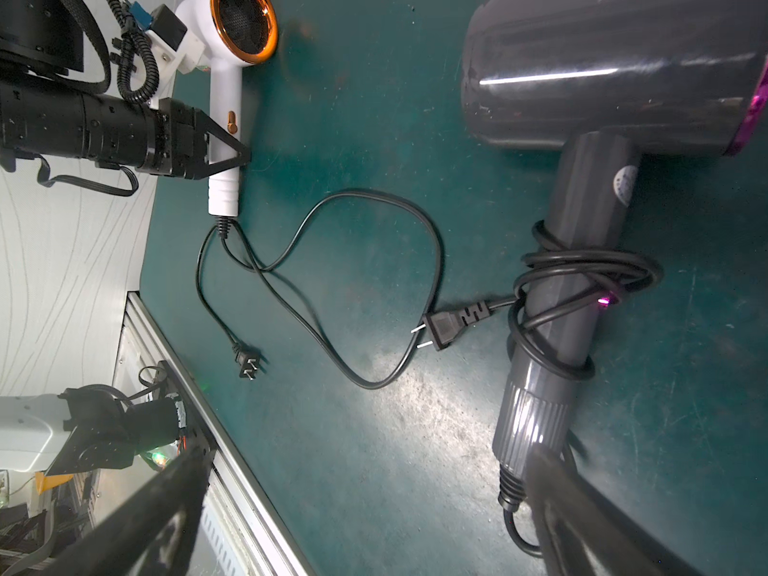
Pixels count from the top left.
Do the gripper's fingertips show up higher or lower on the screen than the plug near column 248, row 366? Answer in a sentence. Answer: In the picture, the gripper's fingertips appear lower than the plug near column 248, row 366.
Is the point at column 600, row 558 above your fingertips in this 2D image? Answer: No.
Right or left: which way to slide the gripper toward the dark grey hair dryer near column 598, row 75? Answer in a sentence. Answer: Horizontally, the dark grey hair dryer near column 598, row 75 is offset from the gripper to the right.
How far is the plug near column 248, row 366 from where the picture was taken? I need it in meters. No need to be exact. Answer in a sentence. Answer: The distance between the lens and the plug near column 248, row 366 is 0.38 meters.
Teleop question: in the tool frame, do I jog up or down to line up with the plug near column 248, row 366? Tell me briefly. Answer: You'd move down.
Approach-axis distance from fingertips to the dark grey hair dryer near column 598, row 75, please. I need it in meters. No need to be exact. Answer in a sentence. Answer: Along the tool axis, the dark grey hair dryer near column 598, row 75 sits beyond the tool tip by 0.10 meters.
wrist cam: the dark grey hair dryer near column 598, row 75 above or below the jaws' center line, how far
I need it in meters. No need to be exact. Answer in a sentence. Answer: The up/down move of the end effector in its own frame that lines it up with the dark grey hair dryer near column 598, row 75 is 0.10 meters up.
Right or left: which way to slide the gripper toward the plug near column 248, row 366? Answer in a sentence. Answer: To grasp the plug near column 248, row 366, the jaws have to slide left.
